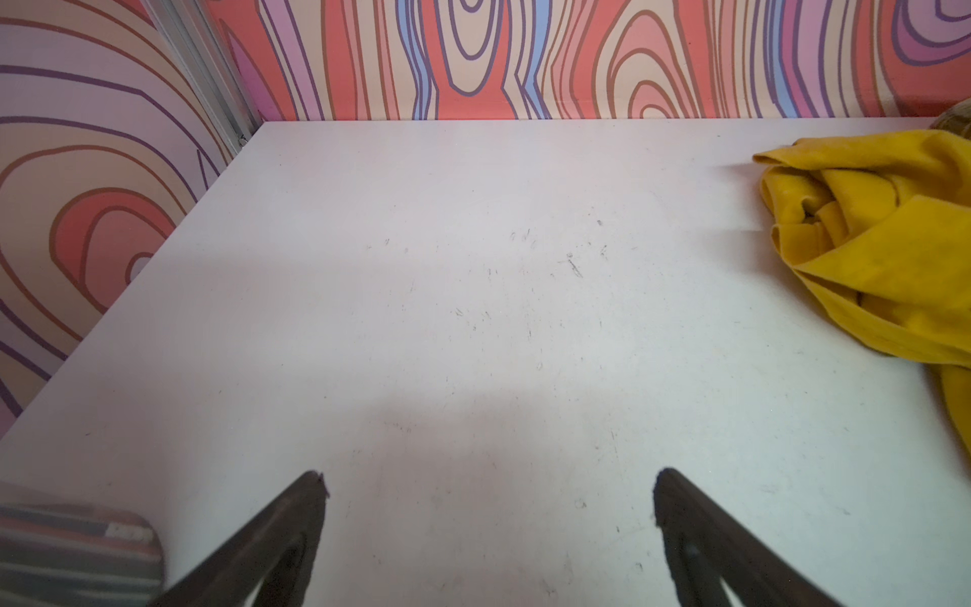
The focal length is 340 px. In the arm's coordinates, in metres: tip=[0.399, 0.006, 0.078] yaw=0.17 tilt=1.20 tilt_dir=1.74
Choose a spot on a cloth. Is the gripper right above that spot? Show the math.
Cloth: pixel (868, 201)
Going straight down, the gripper lands at: (484, 540)
Gap right in the picture ≈ 0.226 m
Gap up in the picture ≈ 0.145 m
Picture right, in the arm's axes = (cos(yaw), sin(yaw)) = (cos(0.17), sin(0.17)) = (0.986, 0.169)
Picture up, in the arm's axes = (-sin(yaw), cos(yaw)) = (-0.169, 0.986)
Move = gap right · picture right + gap up · picture up = 0.226 · (0.986, 0.169) + 0.145 · (-0.169, 0.986) = (0.198, 0.181) m
Goal = tip + move = (0.399, 0.006) + (0.198, 0.181) = (0.597, 0.187) m
Distance to move = √(0.198² + 0.181²) = 0.268 m
Lined up (within 0.02 m)? 0.268 ≥ 0.02, so no
